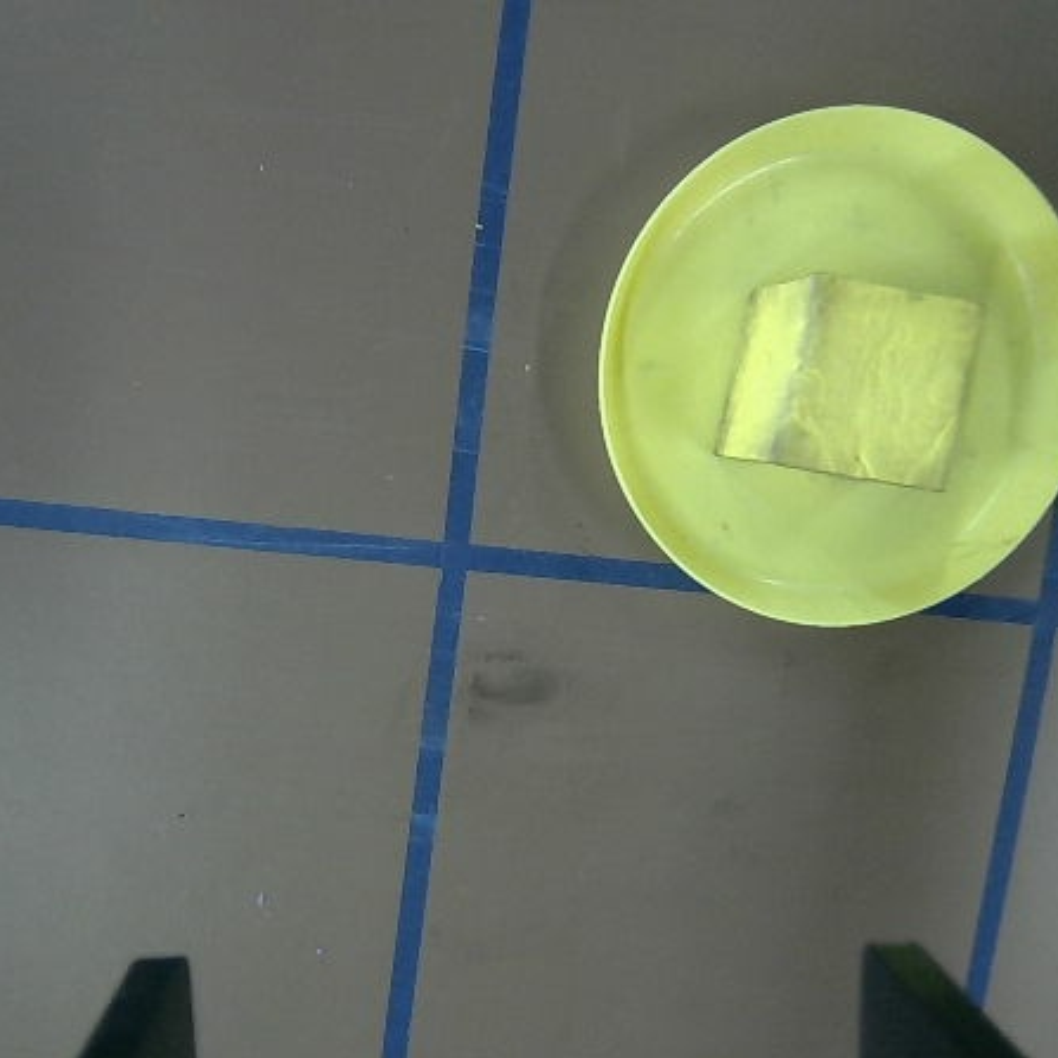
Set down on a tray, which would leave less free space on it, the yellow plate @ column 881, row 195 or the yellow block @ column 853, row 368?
the yellow plate
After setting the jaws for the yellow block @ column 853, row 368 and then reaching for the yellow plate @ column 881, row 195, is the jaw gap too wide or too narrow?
too narrow
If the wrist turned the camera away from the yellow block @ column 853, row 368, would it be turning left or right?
left
